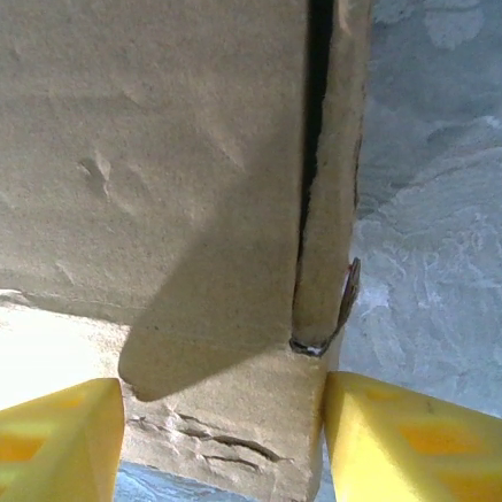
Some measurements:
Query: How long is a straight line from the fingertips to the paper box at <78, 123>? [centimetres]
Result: Distance is 6.1 centimeters.
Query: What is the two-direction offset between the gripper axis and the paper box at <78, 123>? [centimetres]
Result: It's 2.4 centimeters left and 5.6 centimeters up in the gripper's frame.
